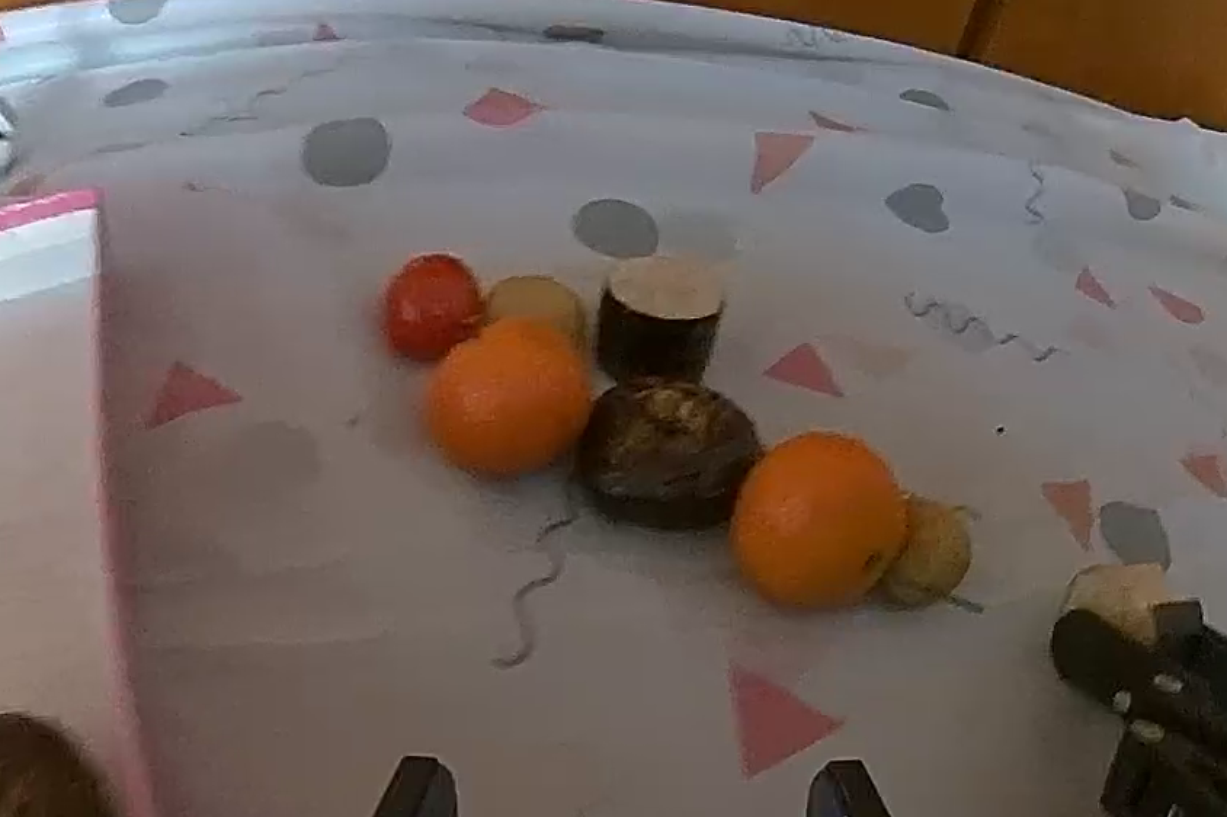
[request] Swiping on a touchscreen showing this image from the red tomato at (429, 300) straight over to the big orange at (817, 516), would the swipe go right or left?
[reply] right
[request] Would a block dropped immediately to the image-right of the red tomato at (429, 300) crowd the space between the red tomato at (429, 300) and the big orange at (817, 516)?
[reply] yes
